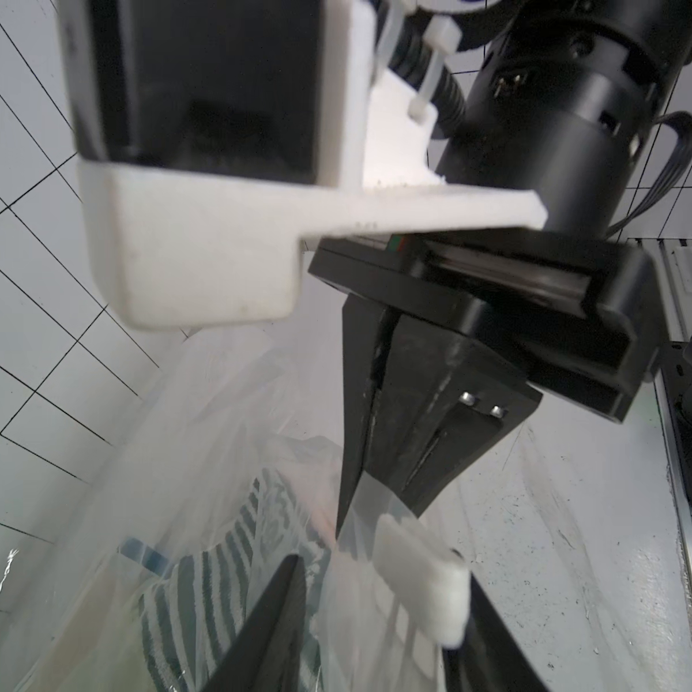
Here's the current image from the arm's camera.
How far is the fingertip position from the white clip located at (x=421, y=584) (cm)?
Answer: Roughly 2.5 centimetres.
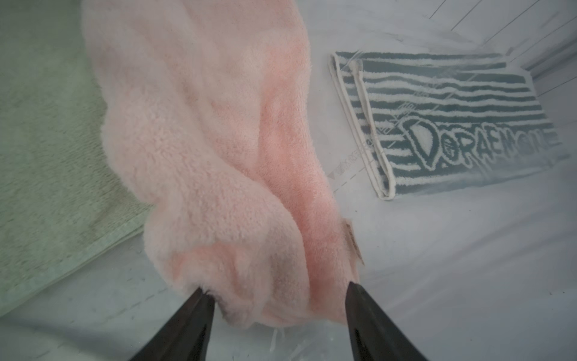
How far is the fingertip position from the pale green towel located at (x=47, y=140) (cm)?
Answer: Roughly 18.2 centimetres.
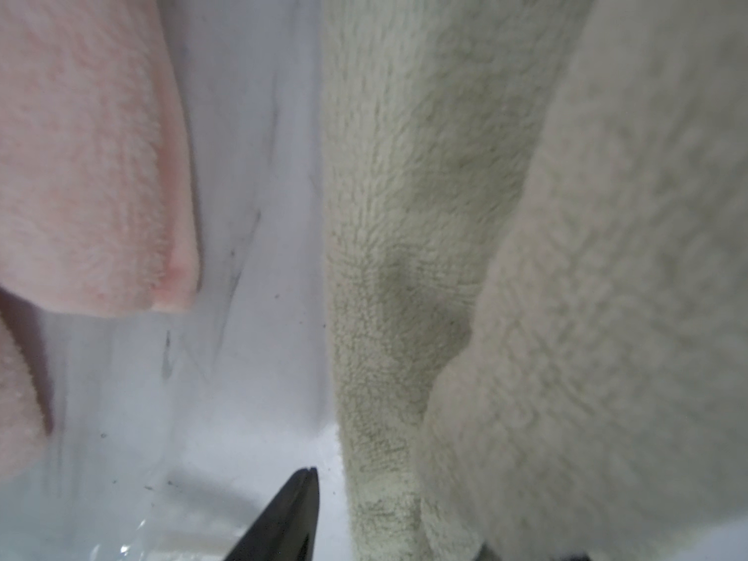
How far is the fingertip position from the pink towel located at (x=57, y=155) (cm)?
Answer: Roughly 11.0 centimetres.
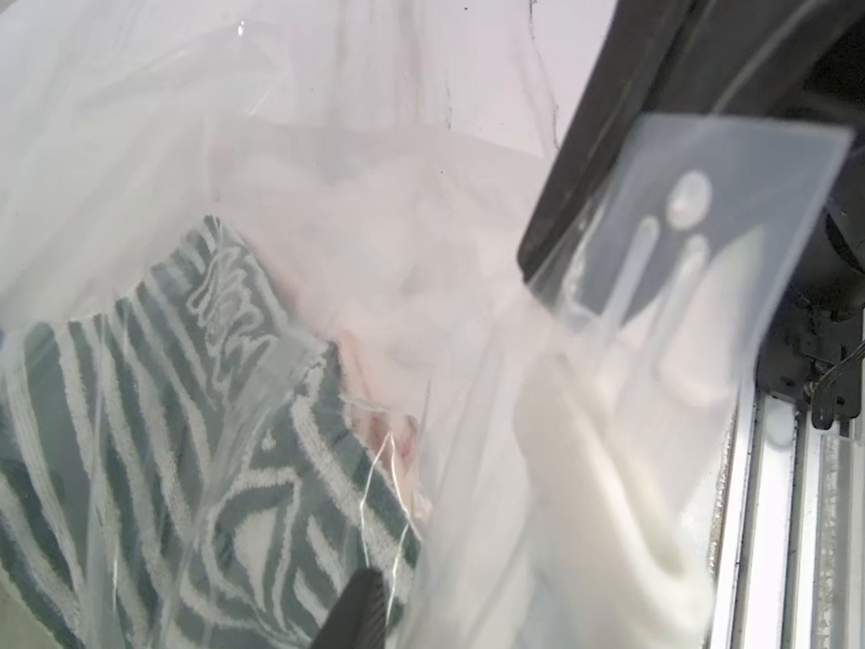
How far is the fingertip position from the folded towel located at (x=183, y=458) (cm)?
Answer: Roughly 31.5 centimetres.
